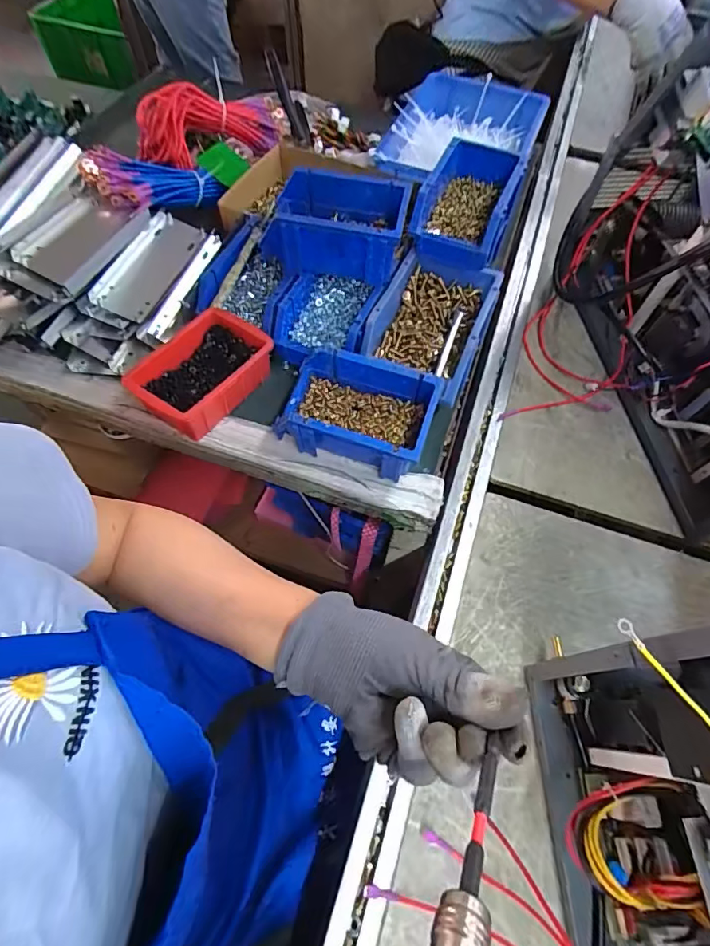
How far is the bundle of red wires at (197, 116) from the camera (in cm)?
69.0
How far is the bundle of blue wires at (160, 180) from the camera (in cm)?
62.6
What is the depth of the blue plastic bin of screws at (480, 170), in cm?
58.4
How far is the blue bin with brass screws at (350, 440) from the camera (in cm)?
51.0
